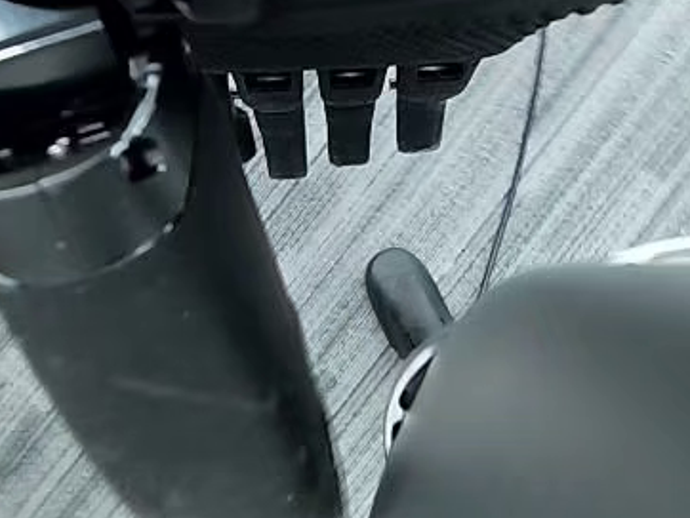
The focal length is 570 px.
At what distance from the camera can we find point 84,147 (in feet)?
0.17

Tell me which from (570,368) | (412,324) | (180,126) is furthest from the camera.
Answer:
(412,324)

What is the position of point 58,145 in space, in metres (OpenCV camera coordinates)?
(-0.028, -0.011, 0.053)

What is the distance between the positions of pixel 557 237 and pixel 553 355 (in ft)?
1.74

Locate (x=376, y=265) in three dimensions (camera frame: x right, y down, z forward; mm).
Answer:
(29, 6, 576)

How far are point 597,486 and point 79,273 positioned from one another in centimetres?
5.9

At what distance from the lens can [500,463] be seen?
3.09 inches

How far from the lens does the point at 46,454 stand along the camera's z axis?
568 mm

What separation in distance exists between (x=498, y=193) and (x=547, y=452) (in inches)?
21.03

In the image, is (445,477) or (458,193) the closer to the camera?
(445,477)

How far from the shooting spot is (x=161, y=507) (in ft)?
0.25

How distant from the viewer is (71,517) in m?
0.57

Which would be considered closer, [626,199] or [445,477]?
[445,477]

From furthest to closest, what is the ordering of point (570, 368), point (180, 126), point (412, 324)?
point (412, 324) → point (570, 368) → point (180, 126)

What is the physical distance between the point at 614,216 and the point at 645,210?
0.03 m

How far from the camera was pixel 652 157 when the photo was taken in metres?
0.59

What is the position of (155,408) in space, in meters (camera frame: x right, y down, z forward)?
(-0.022, 0.017, 0.066)

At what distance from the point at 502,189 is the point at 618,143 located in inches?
4.66

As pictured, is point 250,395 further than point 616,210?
No

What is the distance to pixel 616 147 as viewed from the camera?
0.59m

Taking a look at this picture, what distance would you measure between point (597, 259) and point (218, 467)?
0.57 m

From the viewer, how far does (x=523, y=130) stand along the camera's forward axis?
587mm

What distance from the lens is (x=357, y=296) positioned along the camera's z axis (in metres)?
0.58
